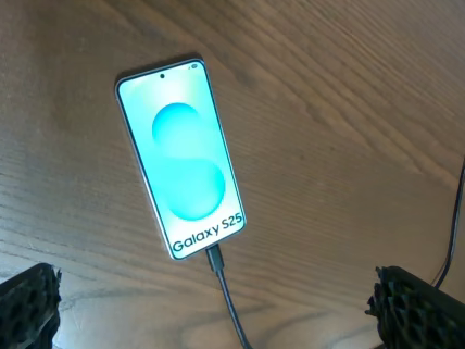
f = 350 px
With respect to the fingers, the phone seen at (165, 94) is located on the left.
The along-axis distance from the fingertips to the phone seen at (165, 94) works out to 18 cm.
